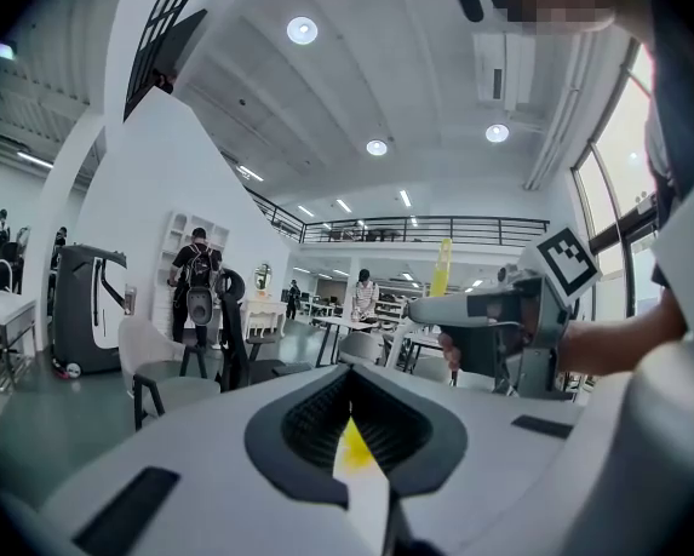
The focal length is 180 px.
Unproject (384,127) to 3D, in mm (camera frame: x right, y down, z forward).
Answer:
(1040, -4246, 4226)

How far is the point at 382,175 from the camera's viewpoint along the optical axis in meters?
5.358

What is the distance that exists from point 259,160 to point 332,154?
291.0 centimetres

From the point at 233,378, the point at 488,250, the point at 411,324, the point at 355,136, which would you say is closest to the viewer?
the point at 411,324

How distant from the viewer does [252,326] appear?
3095mm

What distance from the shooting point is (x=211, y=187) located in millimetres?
2392

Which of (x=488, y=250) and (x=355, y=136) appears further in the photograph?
(x=355, y=136)

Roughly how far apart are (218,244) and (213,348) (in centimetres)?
161.8

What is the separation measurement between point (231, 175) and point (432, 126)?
499.9 cm

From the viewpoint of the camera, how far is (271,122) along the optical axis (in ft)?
14.375

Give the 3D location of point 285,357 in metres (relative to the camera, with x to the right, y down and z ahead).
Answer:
(-0.990, 1.281, 2.717)

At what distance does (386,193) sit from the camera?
609.1 centimetres

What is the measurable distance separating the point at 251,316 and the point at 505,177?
7.146m

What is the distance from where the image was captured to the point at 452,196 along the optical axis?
4.811 meters

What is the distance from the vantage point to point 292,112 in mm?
4035

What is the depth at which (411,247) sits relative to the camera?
4.430 metres

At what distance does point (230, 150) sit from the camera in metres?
5.353

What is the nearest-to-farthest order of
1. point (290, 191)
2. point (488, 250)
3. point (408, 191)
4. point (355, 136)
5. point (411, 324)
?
point (411, 324)
point (488, 250)
point (355, 136)
point (408, 191)
point (290, 191)

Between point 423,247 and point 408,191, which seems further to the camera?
point 408,191

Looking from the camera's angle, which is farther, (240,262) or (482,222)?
(482,222)

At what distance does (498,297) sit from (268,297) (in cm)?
393.5

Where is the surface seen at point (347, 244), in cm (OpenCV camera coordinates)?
(-0.2, -98.8, 524.5)

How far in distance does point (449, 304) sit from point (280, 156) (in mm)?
7668
